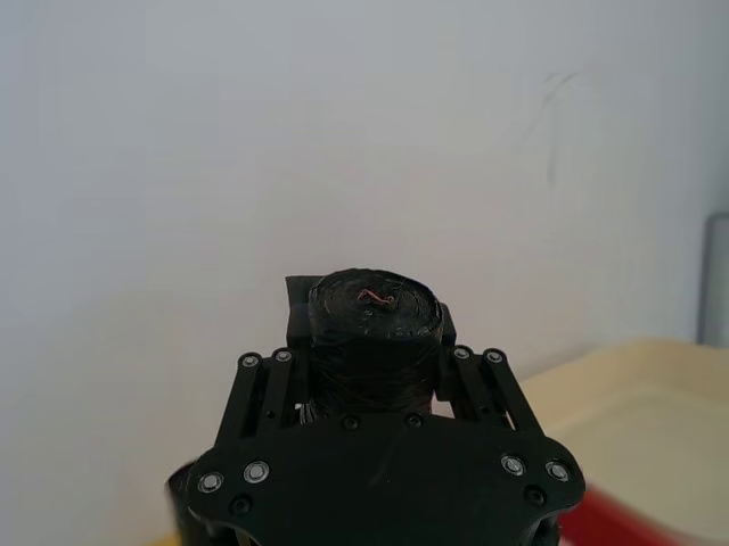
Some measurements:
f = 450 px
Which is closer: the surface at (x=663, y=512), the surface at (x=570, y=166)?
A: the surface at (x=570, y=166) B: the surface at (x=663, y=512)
B
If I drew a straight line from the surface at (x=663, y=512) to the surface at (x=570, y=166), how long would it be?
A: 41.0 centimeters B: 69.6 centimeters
A
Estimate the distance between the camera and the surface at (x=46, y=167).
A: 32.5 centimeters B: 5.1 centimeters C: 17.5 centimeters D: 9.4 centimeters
A
